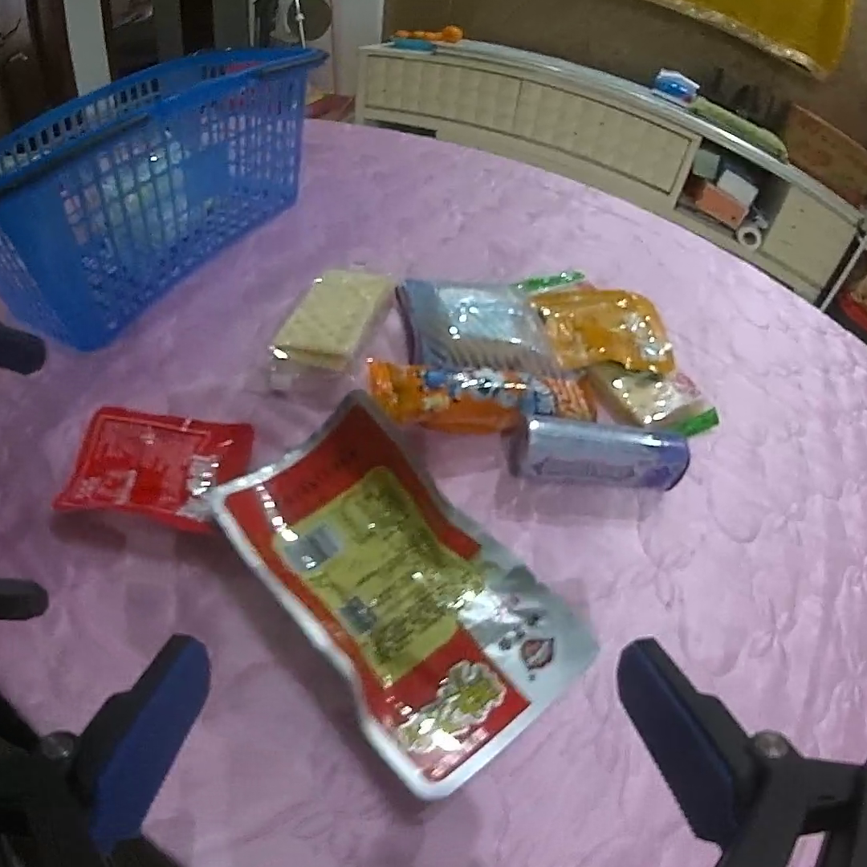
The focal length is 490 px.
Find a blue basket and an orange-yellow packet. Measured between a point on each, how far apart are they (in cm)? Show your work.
Blue basket: at (87, 212), depth ≈ 16.4 cm
Orange-yellow packet: at (448, 400), depth ≈ 19.0 cm
Difference in the image plane ≈ 19.3 cm
Depth difference = 19.0 - 16.4 = 2.6 cm
Distance = √(difference in the image plane² + depth difference²) = √(19.3² + 2.6²) = 19.5 cm
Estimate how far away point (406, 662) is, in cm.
15.9
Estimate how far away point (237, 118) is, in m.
0.205
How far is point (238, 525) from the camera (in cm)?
17.5
